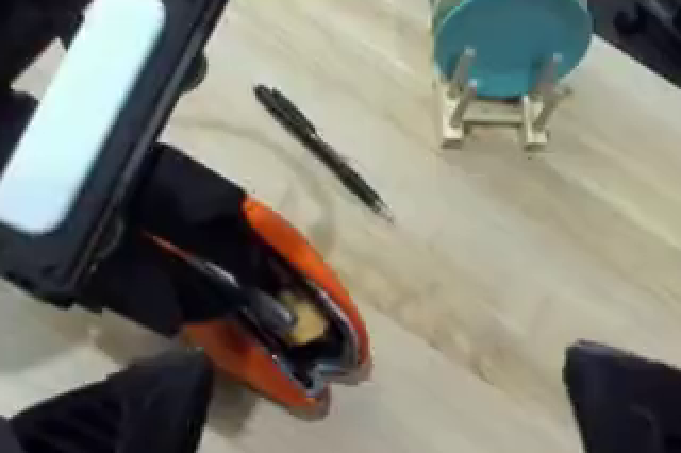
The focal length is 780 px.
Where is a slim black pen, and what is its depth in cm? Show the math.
Pixel: (322, 147)
Edges: (257, 85), (392, 220)
Size in pixels = √((392 − 257)² + (220 − 85)²) = 191 px
Actual size ≈ 14.6 cm
Distance = focal length × actual size / size in pixels = 780 × 14.6 / 191 = 59.6 cm
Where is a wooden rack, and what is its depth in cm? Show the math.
Pixel: (535, 115)
Edges: (438, 98), (557, 101)
Size in pixels = √((557 − 438)² + (101 − 98)²) = 119 px
Actual size ≈ 9.6 cm
Distance = focal length × actual size / size in pixels = 780 × 9.6 / 119 = 62.9 cm
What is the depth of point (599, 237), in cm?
61.1
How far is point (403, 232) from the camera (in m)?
0.59
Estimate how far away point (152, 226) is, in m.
0.39
